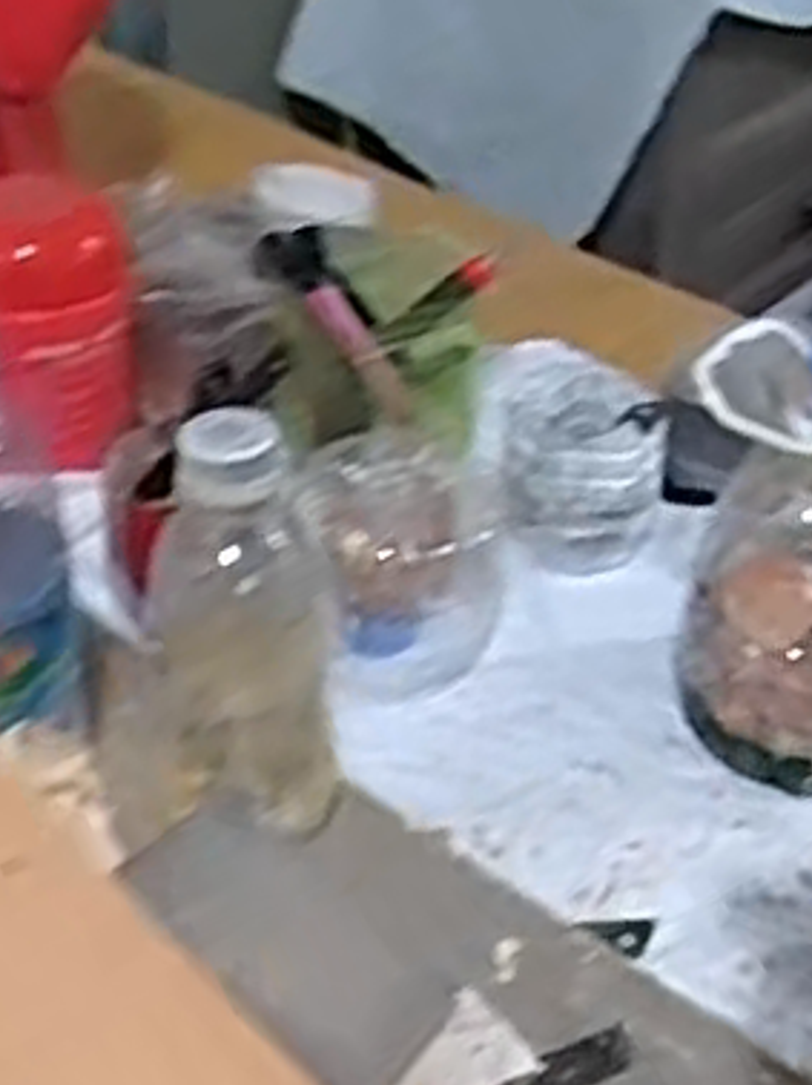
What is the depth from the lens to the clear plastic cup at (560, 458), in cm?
78.9
